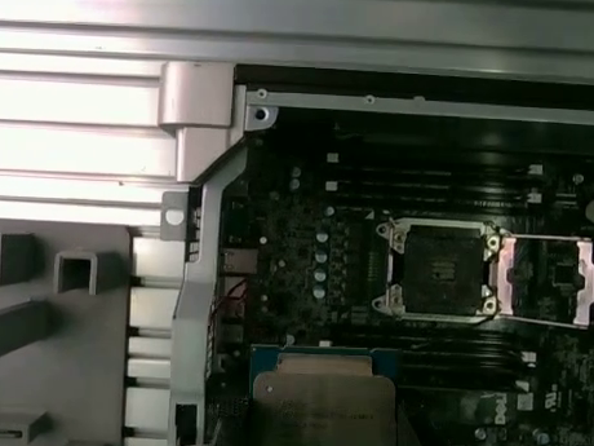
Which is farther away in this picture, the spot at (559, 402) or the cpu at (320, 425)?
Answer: the spot at (559, 402)
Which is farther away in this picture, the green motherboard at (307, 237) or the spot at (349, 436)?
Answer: the green motherboard at (307, 237)
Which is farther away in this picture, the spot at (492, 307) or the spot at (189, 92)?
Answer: the spot at (492, 307)
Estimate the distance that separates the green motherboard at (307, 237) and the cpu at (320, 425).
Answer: 9.3 inches
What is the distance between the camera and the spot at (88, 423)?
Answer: 15.7 inches
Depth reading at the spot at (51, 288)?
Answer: 15.7 inches
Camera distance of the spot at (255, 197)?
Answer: 15.1 inches
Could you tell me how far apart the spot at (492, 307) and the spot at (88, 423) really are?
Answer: 12.7 inches
